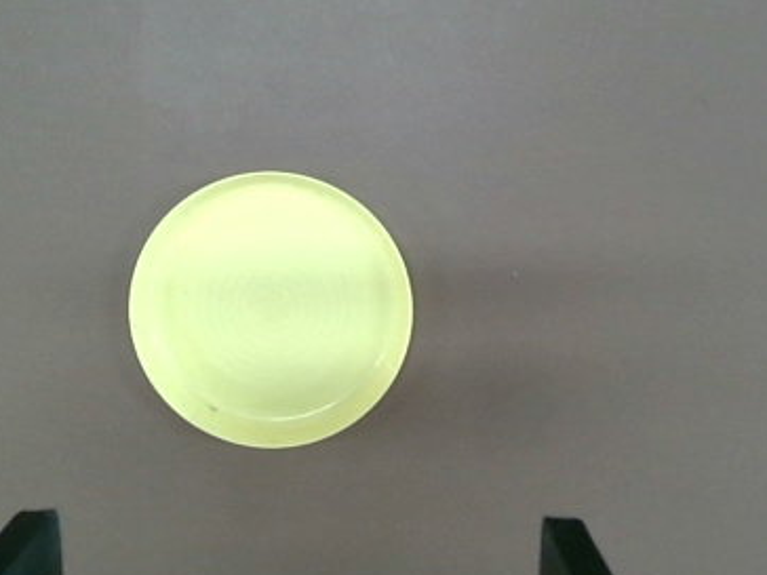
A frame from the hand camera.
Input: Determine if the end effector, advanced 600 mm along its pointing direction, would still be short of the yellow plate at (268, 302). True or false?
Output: false
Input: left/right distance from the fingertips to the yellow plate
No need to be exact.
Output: 48 mm to the left
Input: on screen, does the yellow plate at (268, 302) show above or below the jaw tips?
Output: above
